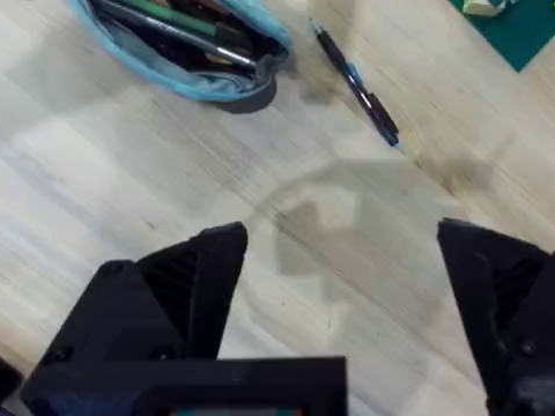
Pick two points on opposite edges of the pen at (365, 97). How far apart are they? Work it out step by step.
Physical span ~ 14.1 cm
Edges: (312, 23), (398, 143)
Apparent span = sqrt((398 - 312)**2 + (143 - 23)**2) = 148 px
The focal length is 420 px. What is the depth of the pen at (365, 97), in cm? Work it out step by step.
Depth = focal length * physical span / apparent span = 420 * 14.1 / 148 = 40.0 cm
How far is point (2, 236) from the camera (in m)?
0.407
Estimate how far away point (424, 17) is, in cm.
41.0
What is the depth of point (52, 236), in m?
0.410
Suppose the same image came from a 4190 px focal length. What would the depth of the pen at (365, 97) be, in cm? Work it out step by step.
Depth = focal length * physical span / apparent span = 4190 * 14.1 / 148 = 399.2 cm
